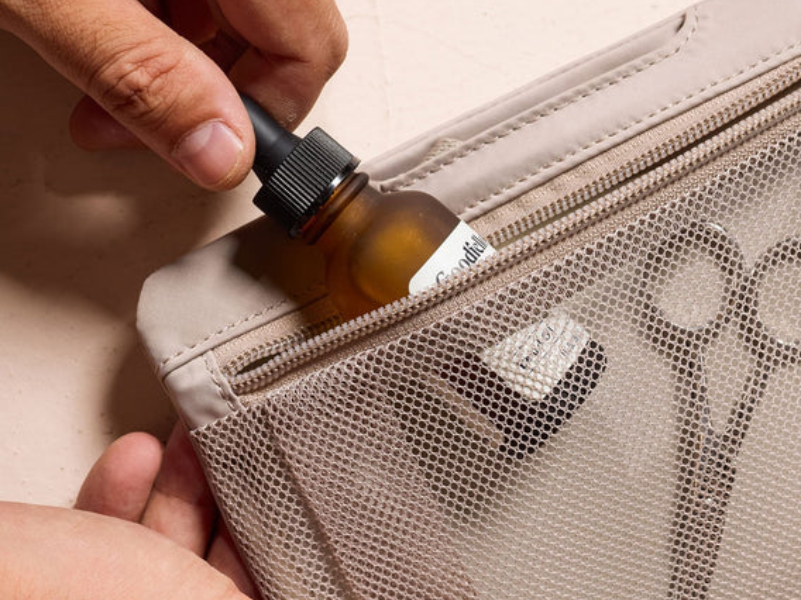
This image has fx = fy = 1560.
### Let me know the depth of the surface at (58, 331). Reply in plain English.
That's 0.416 metres.

### distance from camera to the toiletry bottle at (413, 265)? Reply in plain English.
Maybe 0.352 metres.

### What's the depth of the scissors behind mesh in this frame? Reply in plain English.
0.357 metres from the camera.

### quick q: the surface at (529, 388) under 0.19 metres from the cam? Answer yes or no.
No.

### distance the toiletry bottle at (413, 265) and the scissors behind mesh at (694, 406)
Reply in plain English.
About 0.071 metres.

### How far does the surface at (478, 593) lie from the point of view of this shot? Reply in plain English.
It's 0.357 metres away.

